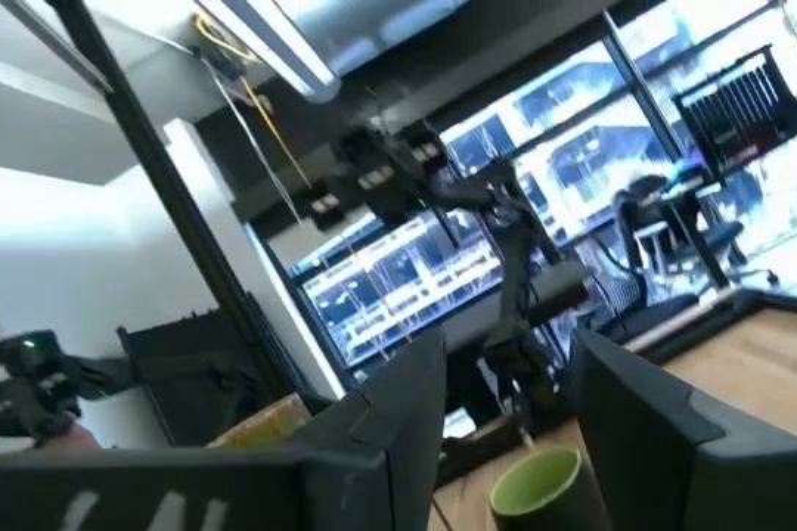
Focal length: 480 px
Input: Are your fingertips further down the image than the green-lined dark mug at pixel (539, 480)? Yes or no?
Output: No
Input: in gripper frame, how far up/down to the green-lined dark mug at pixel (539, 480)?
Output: 27.7 centimeters down
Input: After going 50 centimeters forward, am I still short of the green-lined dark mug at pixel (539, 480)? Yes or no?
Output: No
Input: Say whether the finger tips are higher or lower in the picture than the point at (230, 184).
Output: Lower
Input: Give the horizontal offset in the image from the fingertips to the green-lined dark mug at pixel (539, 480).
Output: 5.3 centimeters to the right
